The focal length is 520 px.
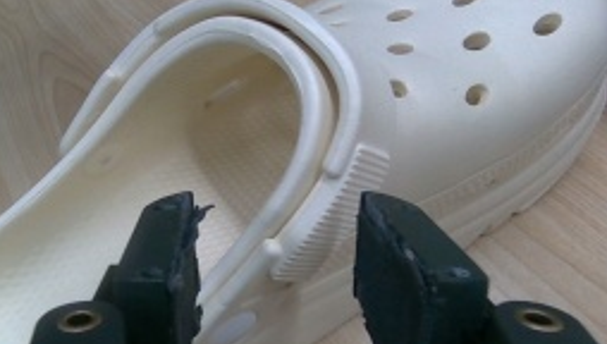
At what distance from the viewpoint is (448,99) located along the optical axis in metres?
0.158

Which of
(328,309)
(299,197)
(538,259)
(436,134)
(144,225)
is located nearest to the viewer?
(144,225)

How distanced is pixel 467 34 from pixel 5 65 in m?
0.250

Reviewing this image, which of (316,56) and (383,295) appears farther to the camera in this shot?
(316,56)

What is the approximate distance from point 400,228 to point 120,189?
0.398 ft

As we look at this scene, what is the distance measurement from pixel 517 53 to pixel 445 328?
0.119 metres

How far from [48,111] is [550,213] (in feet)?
0.773

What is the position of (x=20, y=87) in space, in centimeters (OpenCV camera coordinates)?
(-15.7, -4.8, 27.4)

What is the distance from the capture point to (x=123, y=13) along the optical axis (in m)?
0.300

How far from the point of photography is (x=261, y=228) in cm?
13.4

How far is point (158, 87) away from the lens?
162 mm

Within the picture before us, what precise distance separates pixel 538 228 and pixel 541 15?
0.245 ft

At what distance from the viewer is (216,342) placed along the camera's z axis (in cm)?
14.5

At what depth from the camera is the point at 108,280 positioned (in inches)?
2.89

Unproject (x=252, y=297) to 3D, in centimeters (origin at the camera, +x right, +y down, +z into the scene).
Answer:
(-1.4, 3.5, 14.1)

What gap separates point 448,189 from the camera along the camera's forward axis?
0.539ft

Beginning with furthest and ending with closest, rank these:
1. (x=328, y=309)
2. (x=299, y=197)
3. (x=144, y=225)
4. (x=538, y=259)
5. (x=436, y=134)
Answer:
1. (x=538, y=259)
2. (x=328, y=309)
3. (x=436, y=134)
4. (x=299, y=197)
5. (x=144, y=225)

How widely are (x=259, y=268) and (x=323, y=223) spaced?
26 millimetres

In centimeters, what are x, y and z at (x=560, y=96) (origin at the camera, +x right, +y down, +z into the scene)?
(7.8, -2.3, 17.2)

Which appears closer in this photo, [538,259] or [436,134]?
[436,134]

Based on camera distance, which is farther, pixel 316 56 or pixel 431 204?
pixel 431 204

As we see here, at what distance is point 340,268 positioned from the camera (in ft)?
0.521

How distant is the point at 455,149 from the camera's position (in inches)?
6.09
